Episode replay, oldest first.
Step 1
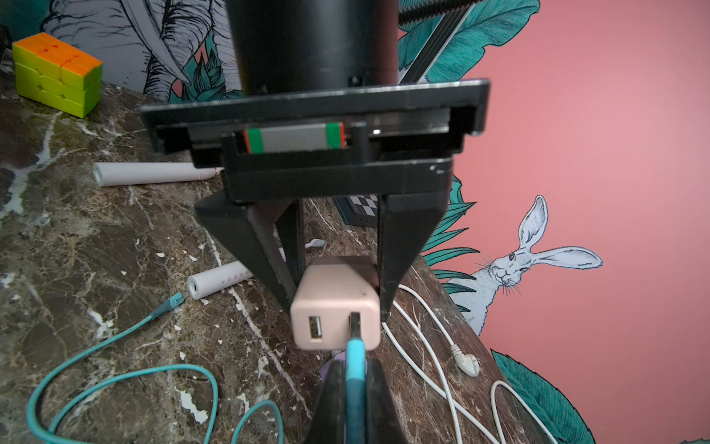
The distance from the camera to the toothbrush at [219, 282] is 27 cm.
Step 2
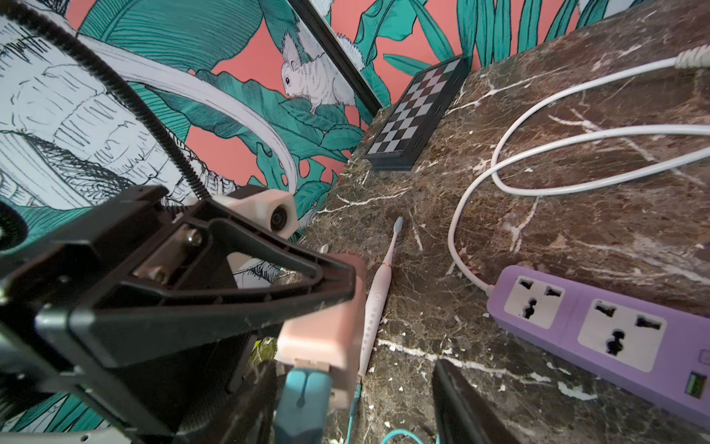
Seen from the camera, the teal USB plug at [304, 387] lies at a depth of 8 cm.
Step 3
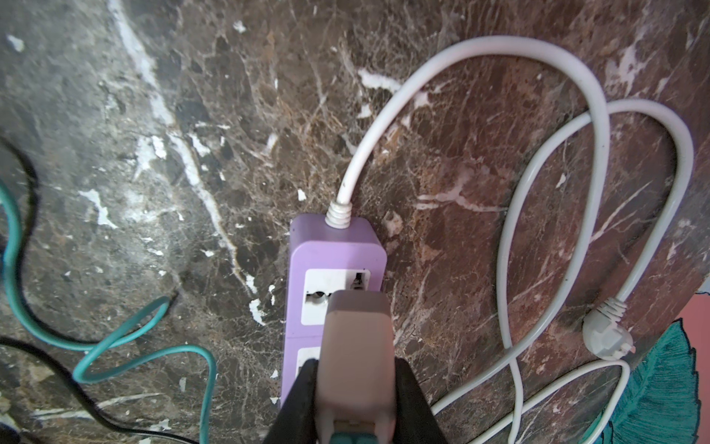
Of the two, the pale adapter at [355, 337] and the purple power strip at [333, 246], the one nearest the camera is the pale adapter.
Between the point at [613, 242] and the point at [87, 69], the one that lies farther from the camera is the point at [613, 242].
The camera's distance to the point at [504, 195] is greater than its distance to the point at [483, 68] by 4 cm.
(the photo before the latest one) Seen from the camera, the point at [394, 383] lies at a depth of 27 cm.
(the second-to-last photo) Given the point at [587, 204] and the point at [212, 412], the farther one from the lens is the point at [587, 204].
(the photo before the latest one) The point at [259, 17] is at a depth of 57 cm.
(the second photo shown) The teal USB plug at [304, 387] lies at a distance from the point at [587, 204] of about 30 cm.
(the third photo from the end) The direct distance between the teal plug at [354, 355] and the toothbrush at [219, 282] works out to 24 cm.
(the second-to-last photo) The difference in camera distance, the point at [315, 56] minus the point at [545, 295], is 46 cm.
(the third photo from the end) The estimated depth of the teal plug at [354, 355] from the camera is 9 cm.
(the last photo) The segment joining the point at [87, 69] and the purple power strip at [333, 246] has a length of 12 cm.
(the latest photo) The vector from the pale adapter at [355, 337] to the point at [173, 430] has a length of 20 cm.
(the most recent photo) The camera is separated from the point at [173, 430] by 19 cm.
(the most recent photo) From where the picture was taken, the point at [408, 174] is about 14 cm away.
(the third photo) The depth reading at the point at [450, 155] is 15 cm.
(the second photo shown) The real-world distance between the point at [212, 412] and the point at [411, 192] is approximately 39 cm.
